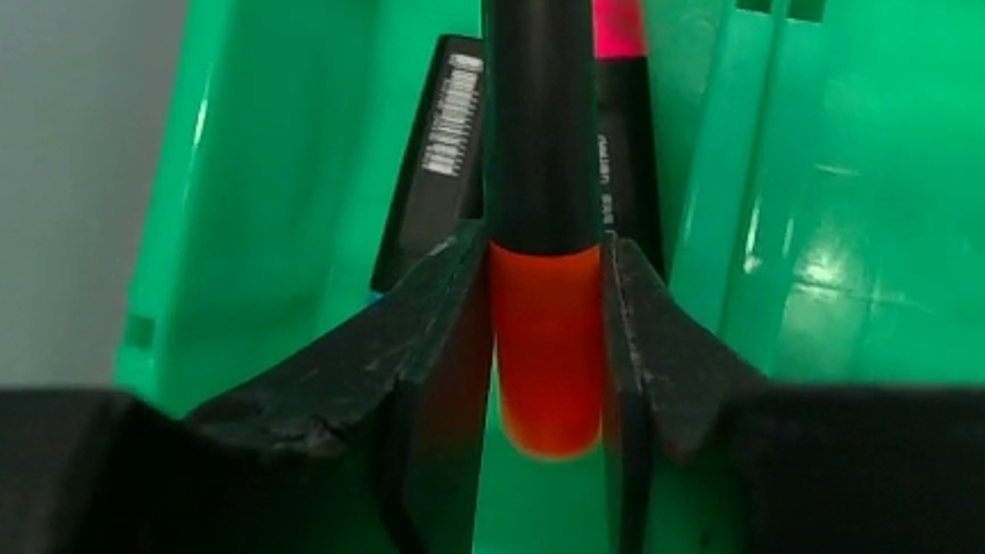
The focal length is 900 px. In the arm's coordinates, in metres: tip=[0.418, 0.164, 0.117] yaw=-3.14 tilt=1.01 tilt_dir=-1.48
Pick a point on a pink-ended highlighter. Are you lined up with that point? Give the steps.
Pink-ended highlighter: at (616, 87)
Going straight down, the gripper lands at: (545, 254)
Error right in the image ≈ 0.004 m
Error up in the image ≈ 0.043 m
Image right, in the arm's axes = (cos(yaw), sin(yaw)) = (cos(-3.14), sin(-3.14)) = (-1.000, -0.002)
Image up, in the arm's axes = (-sin(yaw), cos(yaw)) = (0.002, -1.000)
Move = error right * image right + error up * image up = 0.004 * (-1.000, -0.002) + 0.043 * (0.002, -1.000) = (-0.004, -0.043) m
New position = tip + move = (0.418, 0.164) + (-0.004, -0.043) = (0.414, 0.121) m
Length of the move = sqrt((-0.004)^2 + (-0.043)^2) = 0.043 m
Lined up (within 0.02 m)? 0.043 >= 0.02, so no
